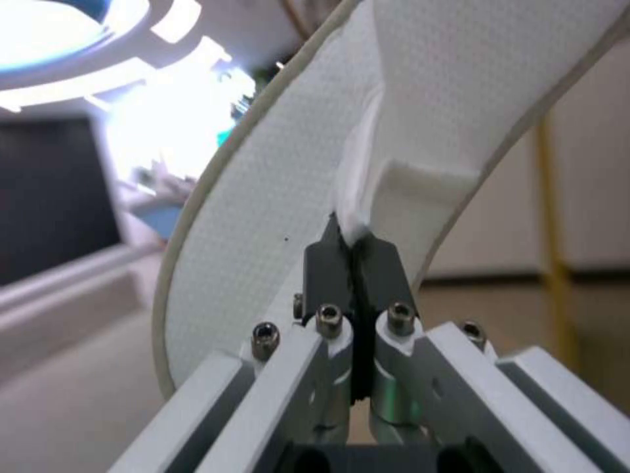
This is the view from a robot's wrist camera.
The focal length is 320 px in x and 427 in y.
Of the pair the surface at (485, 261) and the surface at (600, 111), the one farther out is the surface at (485, 261).
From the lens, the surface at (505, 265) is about 117 cm away.
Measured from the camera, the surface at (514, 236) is 113 cm away.
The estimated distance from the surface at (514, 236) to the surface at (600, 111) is 37 cm.
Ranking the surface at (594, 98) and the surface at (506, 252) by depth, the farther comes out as the surface at (506, 252).
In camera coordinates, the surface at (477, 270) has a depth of 123 cm.
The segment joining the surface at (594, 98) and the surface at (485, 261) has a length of 50 cm.
